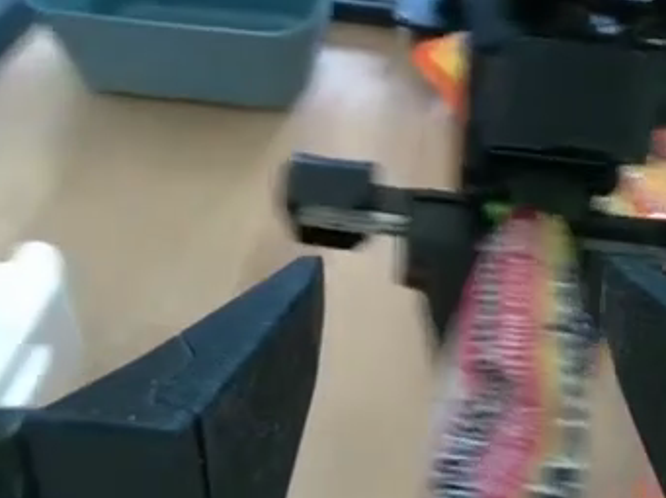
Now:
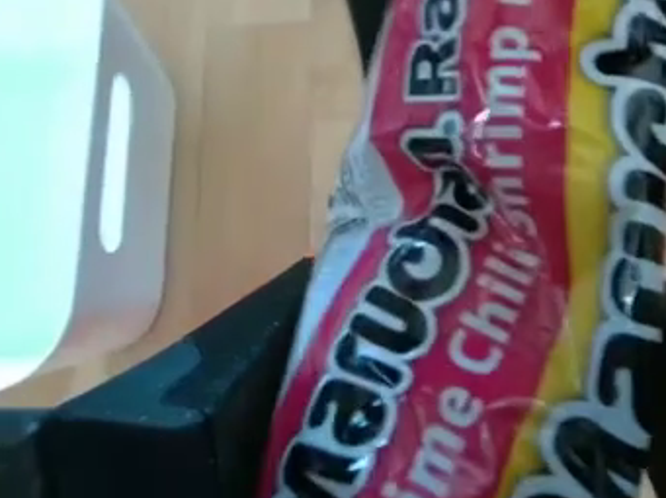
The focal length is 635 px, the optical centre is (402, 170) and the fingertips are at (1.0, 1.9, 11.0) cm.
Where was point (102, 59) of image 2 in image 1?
[35, 329]
